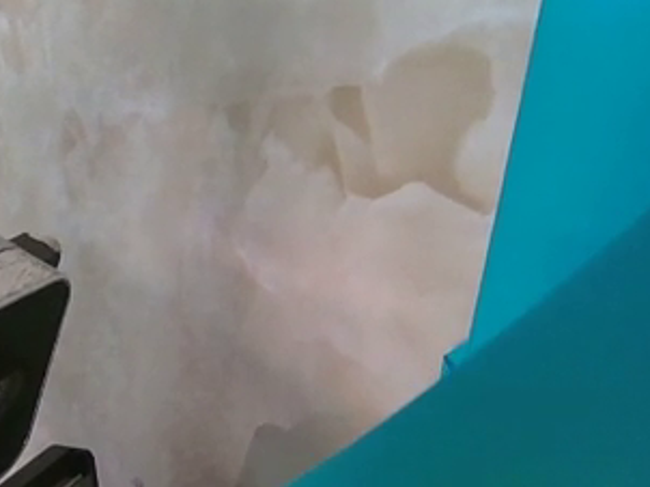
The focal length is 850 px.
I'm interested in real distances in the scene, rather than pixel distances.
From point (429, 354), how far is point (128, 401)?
0.11m

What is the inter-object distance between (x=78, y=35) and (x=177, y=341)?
109 millimetres

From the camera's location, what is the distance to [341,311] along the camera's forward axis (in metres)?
0.16

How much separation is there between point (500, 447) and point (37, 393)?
0.07 metres

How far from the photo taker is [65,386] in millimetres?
258

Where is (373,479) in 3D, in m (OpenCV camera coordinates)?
(0.005, 0.024, 0.084)

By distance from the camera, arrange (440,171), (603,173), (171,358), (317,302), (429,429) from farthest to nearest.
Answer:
(171,358), (317,302), (440,171), (603,173), (429,429)

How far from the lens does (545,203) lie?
125mm

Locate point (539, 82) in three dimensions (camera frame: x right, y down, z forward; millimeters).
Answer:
(31, -23, 127)

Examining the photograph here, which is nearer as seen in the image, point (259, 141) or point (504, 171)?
point (504, 171)

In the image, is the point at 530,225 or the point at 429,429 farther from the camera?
the point at 530,225

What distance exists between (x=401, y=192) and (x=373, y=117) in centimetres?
1.6

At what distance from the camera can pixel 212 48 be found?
20.0 cm

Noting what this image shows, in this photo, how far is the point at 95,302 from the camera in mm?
244

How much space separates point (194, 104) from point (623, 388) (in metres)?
0.14

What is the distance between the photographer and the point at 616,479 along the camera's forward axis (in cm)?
9.0

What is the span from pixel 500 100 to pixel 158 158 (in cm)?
10.9

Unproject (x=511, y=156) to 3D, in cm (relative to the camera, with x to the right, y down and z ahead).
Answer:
(2.8, -1.3, 13.1)

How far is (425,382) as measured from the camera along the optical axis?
0.14 m

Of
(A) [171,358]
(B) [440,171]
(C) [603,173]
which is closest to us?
(C) [603,173]

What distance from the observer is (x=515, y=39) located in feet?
0.44

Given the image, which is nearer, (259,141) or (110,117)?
(259,141)

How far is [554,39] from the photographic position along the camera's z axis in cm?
12.6
